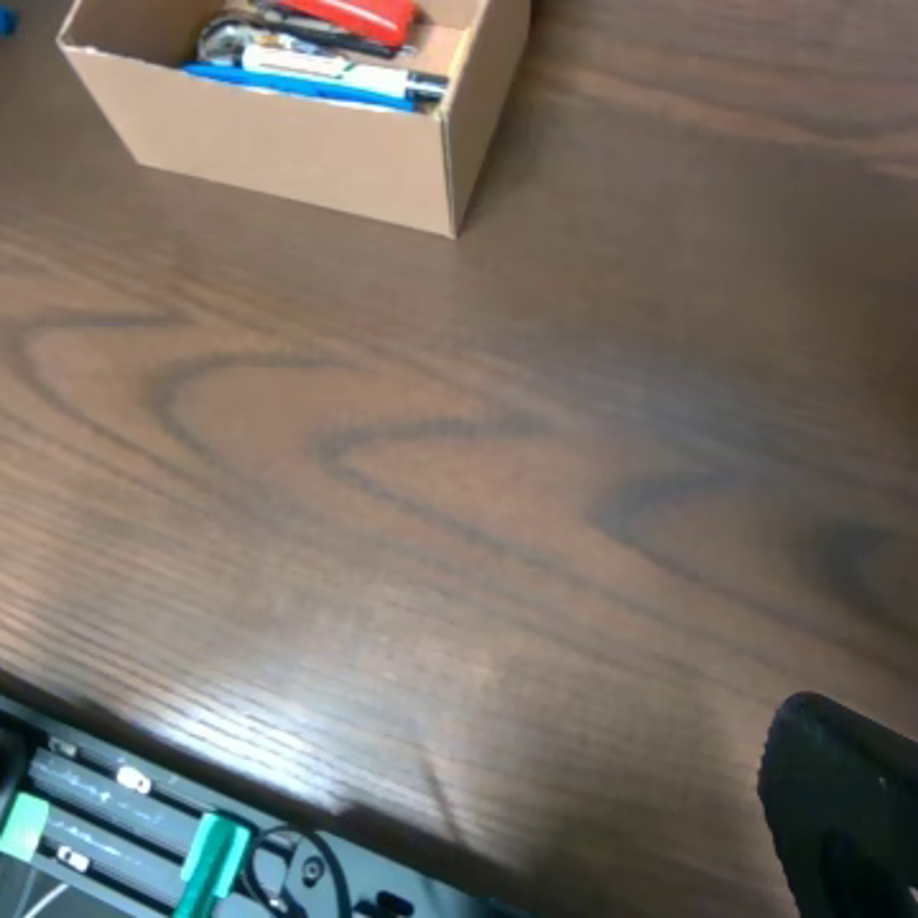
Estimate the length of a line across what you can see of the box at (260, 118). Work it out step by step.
Physical size ≈ 19.9 cm
Edge pixels: (108, 118), (495, 118)
Apparent size = 495 − 108 = 387 px
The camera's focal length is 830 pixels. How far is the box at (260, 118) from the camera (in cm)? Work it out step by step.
Depth = focal length × physical size / apparent size = 830 × 19.9 / 387 = 42.7 cm
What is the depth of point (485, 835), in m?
0.354
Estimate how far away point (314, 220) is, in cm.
44.9
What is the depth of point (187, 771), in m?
0.379
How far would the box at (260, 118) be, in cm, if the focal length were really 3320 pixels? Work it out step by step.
Depth = focal length × physical size / apparent size = 3320 × 19.9 / 387 = 170.7 cm
